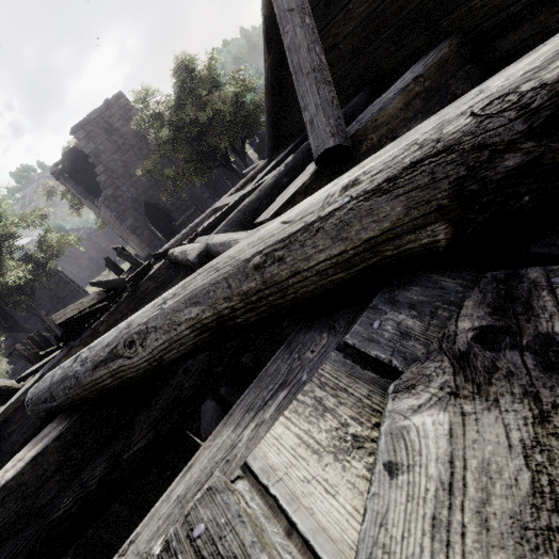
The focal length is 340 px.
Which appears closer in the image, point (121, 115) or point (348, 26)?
point (348, 26)

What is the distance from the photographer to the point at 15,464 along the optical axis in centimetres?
287

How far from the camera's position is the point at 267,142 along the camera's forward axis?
987cm

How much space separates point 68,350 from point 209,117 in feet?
42.6

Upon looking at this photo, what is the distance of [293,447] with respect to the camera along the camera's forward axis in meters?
1.00

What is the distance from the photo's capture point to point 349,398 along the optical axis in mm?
1023

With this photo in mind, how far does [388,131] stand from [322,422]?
14.1ft

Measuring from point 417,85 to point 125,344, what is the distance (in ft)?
15.7

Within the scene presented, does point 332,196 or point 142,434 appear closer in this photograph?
point 332,196

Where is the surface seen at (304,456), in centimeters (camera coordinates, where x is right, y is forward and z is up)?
(7, 96, -50)

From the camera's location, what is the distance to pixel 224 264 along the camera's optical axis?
1577mm

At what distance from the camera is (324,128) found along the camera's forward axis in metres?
3.88

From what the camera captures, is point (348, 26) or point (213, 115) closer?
point (348, 26)

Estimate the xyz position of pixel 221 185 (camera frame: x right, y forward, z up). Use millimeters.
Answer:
(-4419, 25931, 7145)

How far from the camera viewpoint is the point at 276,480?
3.13 ft

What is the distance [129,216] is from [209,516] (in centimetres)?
2344

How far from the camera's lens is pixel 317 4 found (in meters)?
6.16

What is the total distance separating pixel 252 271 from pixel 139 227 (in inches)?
896

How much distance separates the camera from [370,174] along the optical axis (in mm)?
1152

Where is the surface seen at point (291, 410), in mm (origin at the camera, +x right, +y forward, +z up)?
(39, 1103, -426)

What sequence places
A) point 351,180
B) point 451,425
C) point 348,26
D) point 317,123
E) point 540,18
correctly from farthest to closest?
point 348,26, point 540,18, point 317,123, point 351,180, point 451,425

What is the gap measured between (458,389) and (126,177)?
24.2 m

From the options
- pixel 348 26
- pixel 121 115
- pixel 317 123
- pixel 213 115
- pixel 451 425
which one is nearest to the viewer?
pixel 451 425
